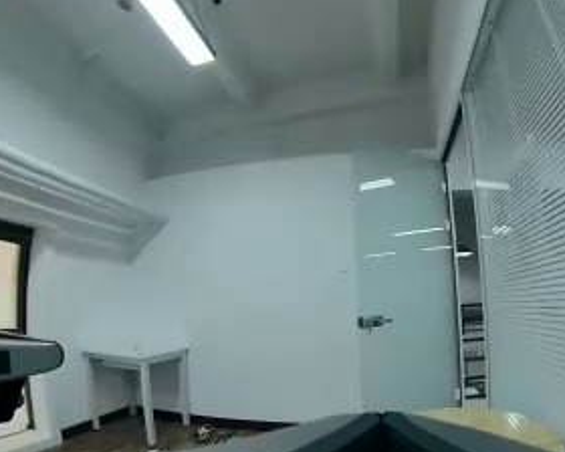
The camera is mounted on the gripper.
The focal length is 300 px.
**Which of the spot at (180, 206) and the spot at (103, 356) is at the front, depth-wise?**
That would be the spot at (103, 356).

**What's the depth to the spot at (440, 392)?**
185 cm from the camera.

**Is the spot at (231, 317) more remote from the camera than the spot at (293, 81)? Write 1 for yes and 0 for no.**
0

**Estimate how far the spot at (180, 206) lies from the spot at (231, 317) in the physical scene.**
About 126 cm, straight-line.

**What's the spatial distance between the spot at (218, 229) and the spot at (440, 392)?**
244 cm

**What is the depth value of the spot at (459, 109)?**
Approximately 168 cm.

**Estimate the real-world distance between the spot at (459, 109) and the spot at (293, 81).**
Around 197 cm, point to point.

